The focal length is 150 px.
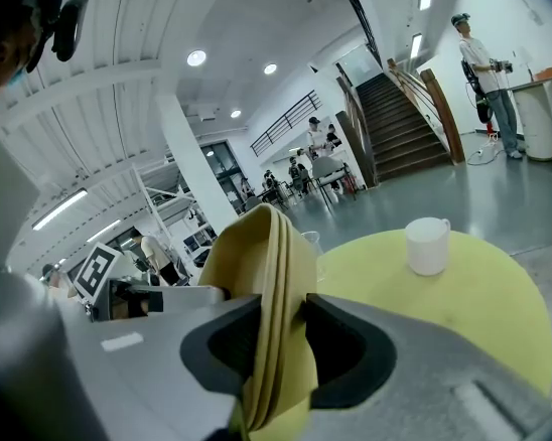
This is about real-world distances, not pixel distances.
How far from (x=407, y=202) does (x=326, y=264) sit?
1.449m

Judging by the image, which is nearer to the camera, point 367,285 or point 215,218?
point 367,285

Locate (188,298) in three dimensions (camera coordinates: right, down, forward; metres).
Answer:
(-0.080, 0.070, 0.122)

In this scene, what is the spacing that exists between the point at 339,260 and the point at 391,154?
2671mm

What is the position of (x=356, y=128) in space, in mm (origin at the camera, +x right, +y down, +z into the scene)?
(1294, -1535, 2082)

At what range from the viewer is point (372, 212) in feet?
4.908

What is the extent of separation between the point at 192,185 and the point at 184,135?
0.580m

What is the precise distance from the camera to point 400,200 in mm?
1331

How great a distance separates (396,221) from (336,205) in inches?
47.30

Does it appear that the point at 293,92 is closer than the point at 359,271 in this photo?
No

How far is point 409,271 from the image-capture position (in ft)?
0.797

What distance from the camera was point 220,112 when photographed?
596.9 centimetres

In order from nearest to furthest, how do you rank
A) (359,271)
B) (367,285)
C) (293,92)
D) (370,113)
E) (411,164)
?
1. (367,285)
2. (359,271)
3. (411,164)
4. (370,113)
5. (293,92)

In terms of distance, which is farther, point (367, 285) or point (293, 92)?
point (293, 92)

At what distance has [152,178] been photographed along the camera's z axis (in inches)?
61.83

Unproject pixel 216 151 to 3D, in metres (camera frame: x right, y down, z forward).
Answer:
(-2.734, -3.082, 6.374)

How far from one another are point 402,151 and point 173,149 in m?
3.192

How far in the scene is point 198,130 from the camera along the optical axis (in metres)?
6.131

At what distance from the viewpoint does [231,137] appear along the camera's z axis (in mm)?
6548

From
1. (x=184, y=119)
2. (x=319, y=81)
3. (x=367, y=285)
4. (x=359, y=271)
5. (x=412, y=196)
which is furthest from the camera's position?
(x=319, y=81)

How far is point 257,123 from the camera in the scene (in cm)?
671.1

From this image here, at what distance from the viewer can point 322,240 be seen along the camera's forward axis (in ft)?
5.407

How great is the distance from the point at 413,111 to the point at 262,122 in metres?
6.298
